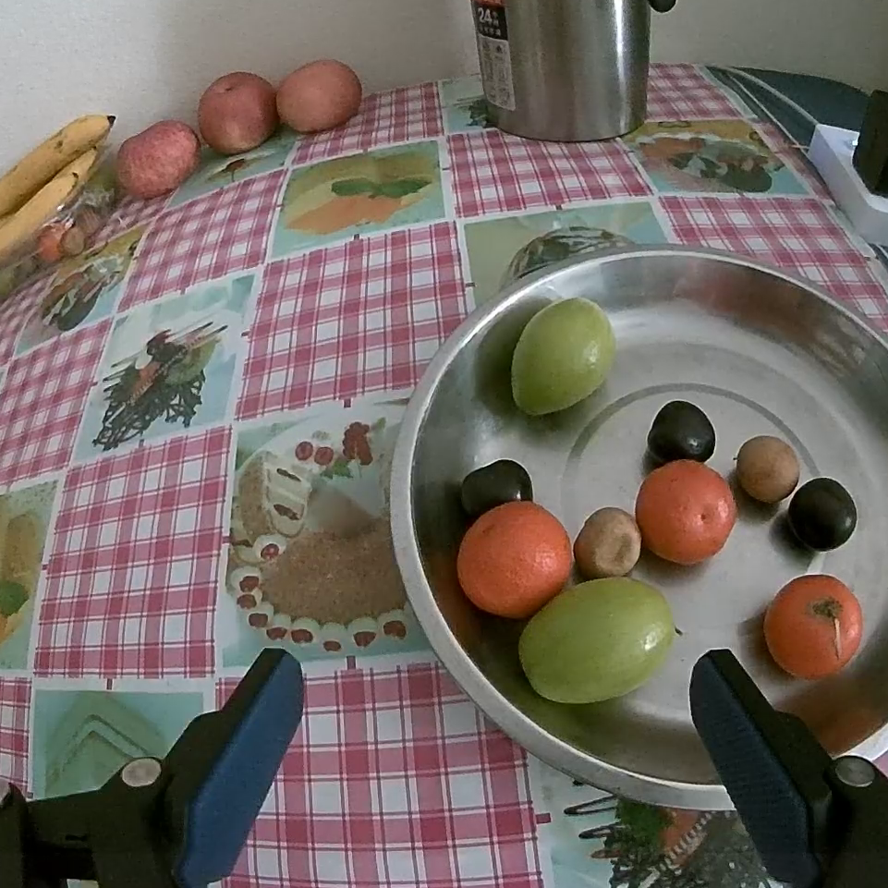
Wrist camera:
**Question:** From the camera's point of view, is the steel bowl or the orange at x=513, y=564 farther away?
**Answer:** The steel bowl

**Question:** Estimate how far the steel bowl at x=723, y=334 lies from the orange at x=513, y=564 in the physical scene. In metres, please.
**Answer:** ~0.160 metres

**Question:** From this photo, how wide is the orange at x=513, y=564? In metres, please.
**Answer:** ~0.040 metres

**Question:** Could you estimate how far the steel kettle is from the camera? In metres, please.
**Answer:** ~0.286 metres

